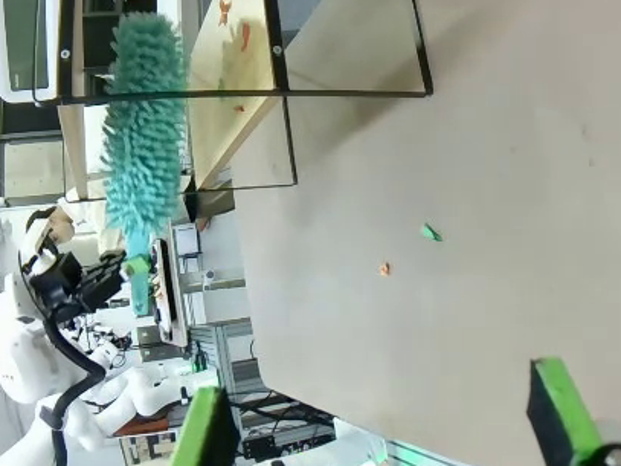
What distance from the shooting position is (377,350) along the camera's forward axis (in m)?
0.681

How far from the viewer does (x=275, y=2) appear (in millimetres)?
459

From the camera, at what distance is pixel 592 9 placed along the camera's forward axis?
321 mm

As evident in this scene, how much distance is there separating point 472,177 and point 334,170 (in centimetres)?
29.3

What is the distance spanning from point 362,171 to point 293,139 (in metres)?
0.238

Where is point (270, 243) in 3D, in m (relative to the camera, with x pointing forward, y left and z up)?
(1.040, 0.076, -0.020)

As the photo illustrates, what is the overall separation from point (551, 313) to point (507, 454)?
155 mm

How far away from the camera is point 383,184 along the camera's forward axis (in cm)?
62.1

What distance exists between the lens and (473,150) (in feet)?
1.531

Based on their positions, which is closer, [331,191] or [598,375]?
[598,375]

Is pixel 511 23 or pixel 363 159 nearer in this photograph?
pixel 511 23

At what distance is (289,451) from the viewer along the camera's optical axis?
249.8 centimetres

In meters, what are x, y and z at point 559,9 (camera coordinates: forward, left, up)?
(0.349, -0.180, 0.164)

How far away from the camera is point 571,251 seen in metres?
0.371

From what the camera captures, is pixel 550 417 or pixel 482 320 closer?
pixel 550 417

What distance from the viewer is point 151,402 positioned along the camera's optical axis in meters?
2.346

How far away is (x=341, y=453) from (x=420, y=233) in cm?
64.5

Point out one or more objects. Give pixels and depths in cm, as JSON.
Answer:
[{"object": "shelf", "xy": [241, 5], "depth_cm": 51.9}]
